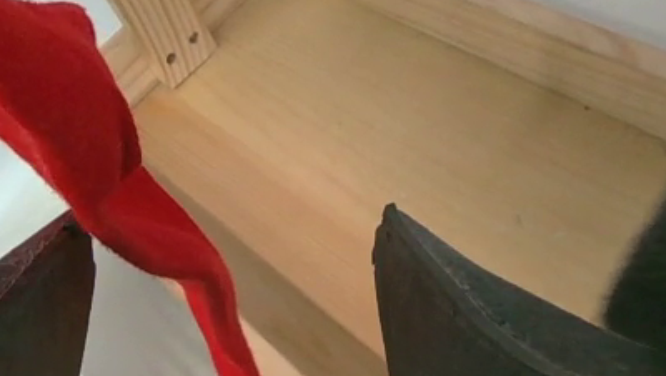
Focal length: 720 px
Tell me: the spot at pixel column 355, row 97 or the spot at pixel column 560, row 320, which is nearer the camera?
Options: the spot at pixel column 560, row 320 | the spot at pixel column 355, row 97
the spot at pixel column 560, row 320
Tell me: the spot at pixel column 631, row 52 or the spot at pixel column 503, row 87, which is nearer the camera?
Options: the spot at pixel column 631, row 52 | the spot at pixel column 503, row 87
the spot at pixel column 631, row 52
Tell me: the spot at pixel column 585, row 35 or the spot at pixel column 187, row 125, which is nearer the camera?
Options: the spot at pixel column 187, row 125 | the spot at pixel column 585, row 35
the spot at pixel column 585, row 35
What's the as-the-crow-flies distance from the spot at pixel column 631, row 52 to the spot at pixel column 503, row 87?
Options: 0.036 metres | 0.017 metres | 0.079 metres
0.079 metres
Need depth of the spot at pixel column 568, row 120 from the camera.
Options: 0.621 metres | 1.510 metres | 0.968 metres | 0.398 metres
0.398 metres
